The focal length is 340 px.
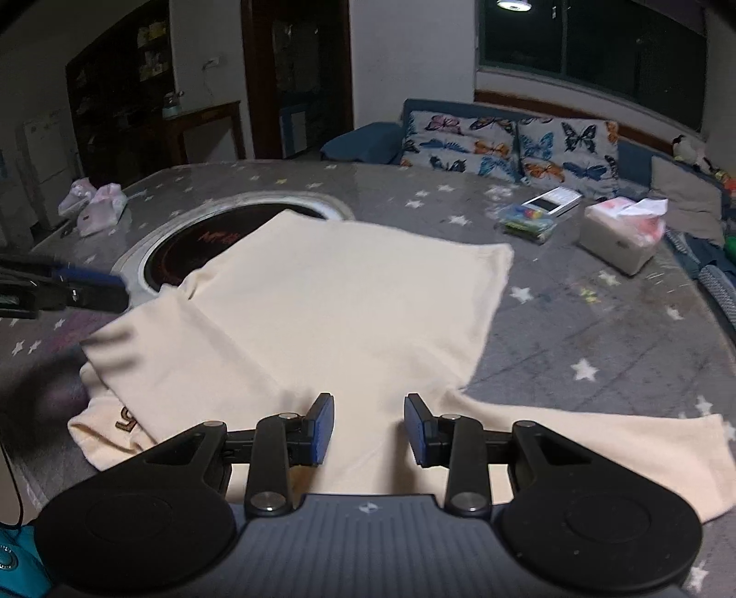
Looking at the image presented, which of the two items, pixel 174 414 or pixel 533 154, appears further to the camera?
pixel 533 154

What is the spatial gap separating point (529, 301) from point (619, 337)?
0.294 ft

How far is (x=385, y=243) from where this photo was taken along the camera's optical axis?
1.110ft

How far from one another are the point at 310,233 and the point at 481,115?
177.4 cm

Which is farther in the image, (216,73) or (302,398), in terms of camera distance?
(216,73)

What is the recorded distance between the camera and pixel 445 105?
1664 millimetres

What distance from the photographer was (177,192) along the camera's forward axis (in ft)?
1.866

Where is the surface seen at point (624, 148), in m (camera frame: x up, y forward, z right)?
(0.979, 1.365, 1.479)

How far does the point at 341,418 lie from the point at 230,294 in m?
0.165

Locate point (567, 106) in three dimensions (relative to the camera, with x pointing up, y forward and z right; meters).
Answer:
(1.497, 1.749, 1.405)

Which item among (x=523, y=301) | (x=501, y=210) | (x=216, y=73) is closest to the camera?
(x=523, y=301)

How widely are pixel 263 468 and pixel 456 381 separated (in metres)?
0.153

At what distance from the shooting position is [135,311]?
236 mm

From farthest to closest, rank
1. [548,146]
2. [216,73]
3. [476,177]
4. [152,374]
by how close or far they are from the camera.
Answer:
[216,73]
[548,146]
[476,177]
[152,374]

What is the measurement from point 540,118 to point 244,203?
1.773 meters

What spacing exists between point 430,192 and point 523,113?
1678mm

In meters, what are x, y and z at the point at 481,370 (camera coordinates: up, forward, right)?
(-0.034, 0.215, 0.075)

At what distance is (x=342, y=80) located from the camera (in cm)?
186.7

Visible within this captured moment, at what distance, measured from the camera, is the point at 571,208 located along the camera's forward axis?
0.441m

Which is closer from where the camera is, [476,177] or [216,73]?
[476,177]

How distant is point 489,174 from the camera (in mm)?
1508

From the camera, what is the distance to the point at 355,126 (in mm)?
2032

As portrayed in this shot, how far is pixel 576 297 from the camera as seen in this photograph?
0.899 ft
